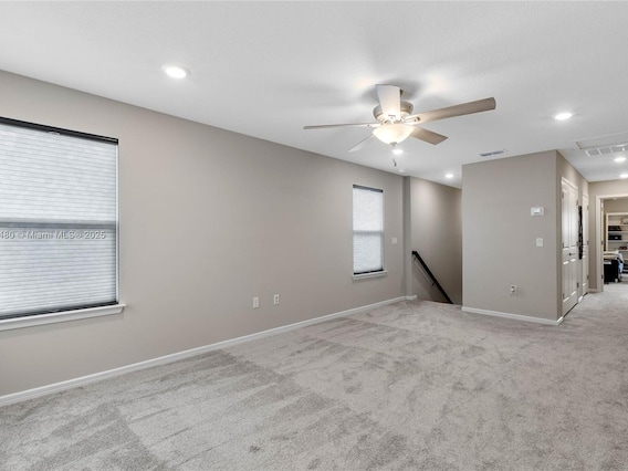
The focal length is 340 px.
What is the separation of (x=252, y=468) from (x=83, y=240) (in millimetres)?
2315

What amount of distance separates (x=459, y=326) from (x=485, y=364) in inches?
56.9

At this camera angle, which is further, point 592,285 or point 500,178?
point 592,285

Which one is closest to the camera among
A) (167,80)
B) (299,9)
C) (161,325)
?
(299,9)

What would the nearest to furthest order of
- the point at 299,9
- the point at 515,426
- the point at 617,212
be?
the point at 299,9 → the point at 515,426 → the point at 617,212

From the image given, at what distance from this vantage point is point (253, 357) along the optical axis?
3.54 m

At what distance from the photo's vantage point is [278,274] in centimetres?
443

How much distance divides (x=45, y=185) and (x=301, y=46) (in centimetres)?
230

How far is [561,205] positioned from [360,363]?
3.89 m

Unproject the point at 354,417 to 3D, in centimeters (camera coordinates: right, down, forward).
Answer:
(28, 127, 236)

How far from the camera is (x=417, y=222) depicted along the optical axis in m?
6.87

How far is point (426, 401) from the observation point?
257 cm

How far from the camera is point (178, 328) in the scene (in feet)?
11.4

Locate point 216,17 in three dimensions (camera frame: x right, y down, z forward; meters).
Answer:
(-0.55, -1.23, 1.92)

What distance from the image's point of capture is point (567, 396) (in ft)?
8.63

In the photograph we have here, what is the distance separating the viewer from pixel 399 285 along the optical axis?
21.3 ft

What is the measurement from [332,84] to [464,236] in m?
3.97

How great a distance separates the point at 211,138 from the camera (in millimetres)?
3777

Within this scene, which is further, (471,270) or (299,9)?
(471,270)

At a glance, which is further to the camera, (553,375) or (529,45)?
(553,375)

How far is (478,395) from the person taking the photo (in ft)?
8.74

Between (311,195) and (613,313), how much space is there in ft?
17.0

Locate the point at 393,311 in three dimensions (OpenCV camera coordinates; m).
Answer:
(1.32, 1.26, 5.65)
